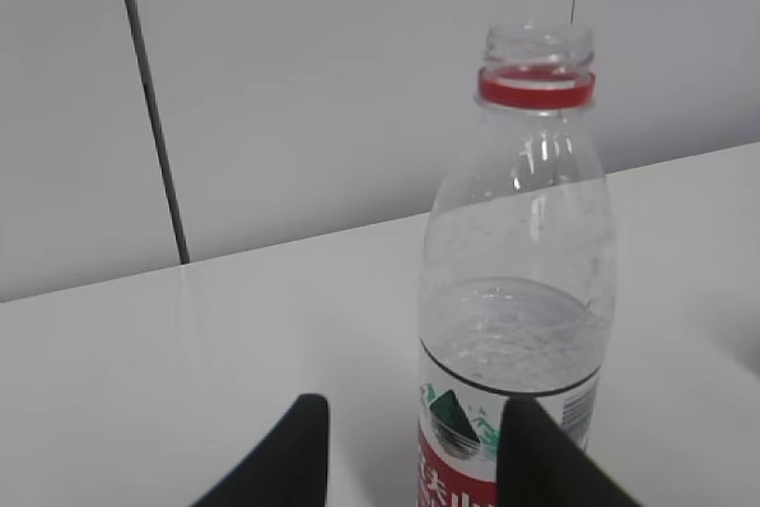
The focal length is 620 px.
Operator: Distance of the bottle from the lens?
Robot: about 179 mm
Operator: In the wrist view, how should the gripper be shifted to sit in line with the bottle?
Robot: right 29 mm and up 1 mm
